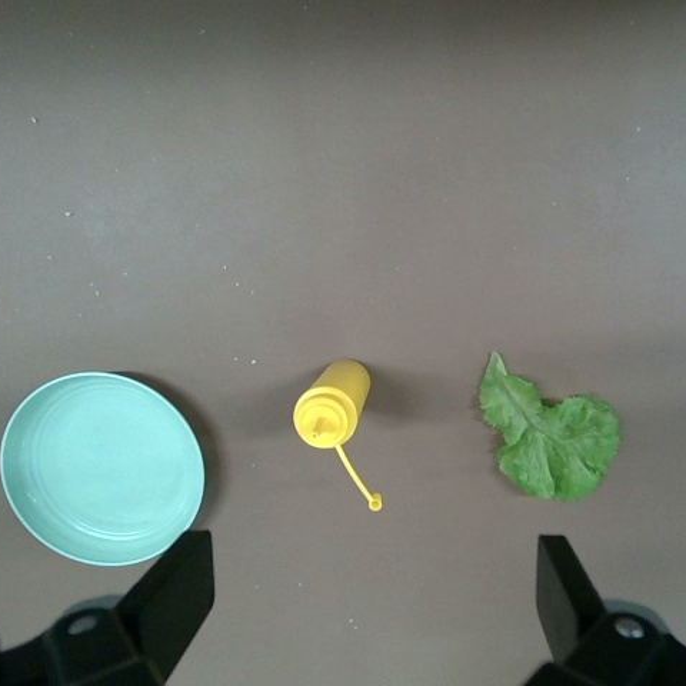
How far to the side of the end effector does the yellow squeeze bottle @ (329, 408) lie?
Around 0.050m to the left.
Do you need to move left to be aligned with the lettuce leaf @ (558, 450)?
nope
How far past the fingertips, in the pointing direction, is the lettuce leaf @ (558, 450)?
0.378m ahead.
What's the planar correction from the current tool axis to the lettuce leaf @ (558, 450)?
Shift 0.155m to the right and 0.090m down.
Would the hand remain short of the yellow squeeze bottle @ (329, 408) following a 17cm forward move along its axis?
yep
